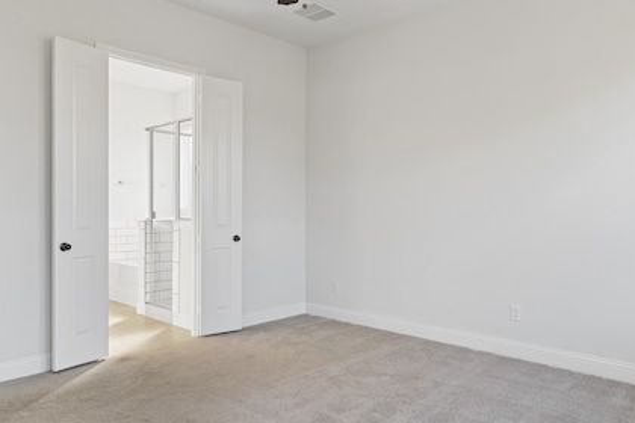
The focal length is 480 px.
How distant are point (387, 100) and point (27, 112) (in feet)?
9.56

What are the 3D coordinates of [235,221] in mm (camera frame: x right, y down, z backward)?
(-773, 96, -4738)

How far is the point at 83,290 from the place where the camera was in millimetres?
3735

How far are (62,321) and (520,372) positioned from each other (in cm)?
328

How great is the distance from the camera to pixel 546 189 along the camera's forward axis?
348cm

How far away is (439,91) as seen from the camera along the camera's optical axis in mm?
4193

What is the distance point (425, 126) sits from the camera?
430 centimetres

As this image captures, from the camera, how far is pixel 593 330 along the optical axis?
10.6 feet

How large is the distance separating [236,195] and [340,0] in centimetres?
201

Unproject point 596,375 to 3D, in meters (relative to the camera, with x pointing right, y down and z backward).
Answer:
(1.96, 1.15, -3.20)

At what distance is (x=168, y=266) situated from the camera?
5549 millimetres

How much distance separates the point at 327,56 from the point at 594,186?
121 inches

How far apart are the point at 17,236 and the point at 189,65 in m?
1.97

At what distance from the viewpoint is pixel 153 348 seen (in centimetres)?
418

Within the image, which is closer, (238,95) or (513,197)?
(513,197)

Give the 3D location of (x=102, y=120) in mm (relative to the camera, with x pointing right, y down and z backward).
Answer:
(-1612, -692, -3833)

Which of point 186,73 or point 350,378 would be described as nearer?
point 350,378

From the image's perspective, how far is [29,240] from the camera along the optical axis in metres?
3.58

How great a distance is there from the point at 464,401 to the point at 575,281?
126 cm

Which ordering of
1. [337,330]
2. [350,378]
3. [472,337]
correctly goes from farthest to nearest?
[337,330] > [472,337] > [350,378]

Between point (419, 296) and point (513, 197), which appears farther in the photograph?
point (419, 296)

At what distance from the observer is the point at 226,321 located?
4626 millimetres

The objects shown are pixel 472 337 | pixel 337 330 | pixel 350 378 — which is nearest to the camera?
pixel 350 378
